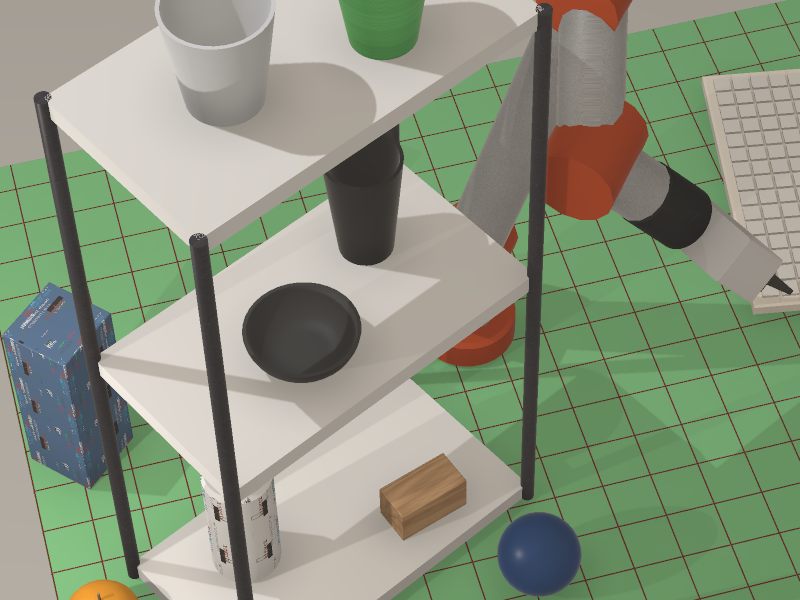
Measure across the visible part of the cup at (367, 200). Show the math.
Physical size ≈ 5.7 cm
Opposite edges: (330, 209), (399, 194)
Size in pixels = √((399 - 330)² + (209 - 194)²) = 71 px
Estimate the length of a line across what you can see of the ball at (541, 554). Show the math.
Physical size ≈ 7.2 cm
Opposite edges: (497, 554), (580, 554)
Size in pixels = 580 - 497 = 83 px
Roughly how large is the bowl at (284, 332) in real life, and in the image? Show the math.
Physical size ≈ 9.2 cm
Opposite edges: (242, 332), (360, 332)
Size in pixels = 360 - 242 = 118 px
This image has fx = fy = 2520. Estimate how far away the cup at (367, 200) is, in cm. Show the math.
Distance from the camera = focal length · physical size / size in pixels = 2520 · 5.7 / 71 = 202.3 cm
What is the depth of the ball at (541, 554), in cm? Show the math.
Distance from the camera = focal length · physical size / size in pixels = 2520 · 7.2 / 83 = 218.6 cm
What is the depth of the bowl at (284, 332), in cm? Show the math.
Distance from the camera = focal length · physical size / size in pixels = 2520 · 9.2 / 118 = 196.5 cm
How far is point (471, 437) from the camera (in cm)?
230.4
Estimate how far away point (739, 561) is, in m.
2.237
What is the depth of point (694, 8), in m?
3.566
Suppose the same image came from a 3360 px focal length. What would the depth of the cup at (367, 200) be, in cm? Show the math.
Distance from the camera = focal length · physical size / size in pixels = 3360 · 5.7 / 71 = 269.7 cm
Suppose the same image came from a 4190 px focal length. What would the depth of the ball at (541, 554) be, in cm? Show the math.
Distance from the camera = focal length · physical size / size in pixels = 4190 · 7.2 / 83 = 363.5 cm
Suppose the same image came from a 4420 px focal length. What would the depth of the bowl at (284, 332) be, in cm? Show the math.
Distance from the camera = focal length · physical size / size in pixels = 4420 · 9.2 / 118 = 344.6 cm
